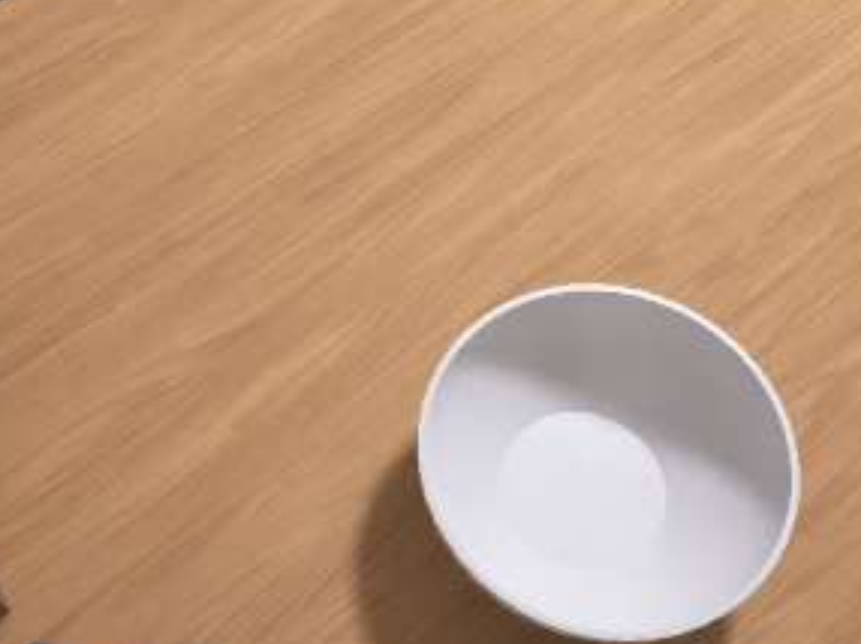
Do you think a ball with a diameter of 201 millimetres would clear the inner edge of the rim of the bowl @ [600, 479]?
no
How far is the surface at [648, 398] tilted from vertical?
53°
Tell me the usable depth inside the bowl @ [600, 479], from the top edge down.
45 millimetres
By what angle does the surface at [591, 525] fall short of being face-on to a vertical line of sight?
0°
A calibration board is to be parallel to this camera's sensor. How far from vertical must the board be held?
62°
